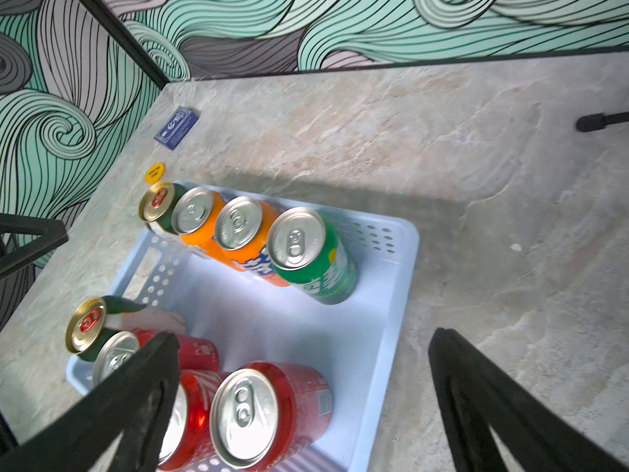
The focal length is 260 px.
The camera's distance to pixel [366, 445] comes out to 18 cm.
The distance between the lens and pixel [110, 435] is 6 cm.
The distance from pixel [324, 357] to pixel [571, 149] is 35 cm.
Seen from the camera, pixel [324, 357] lies at a depth of 29 cm.
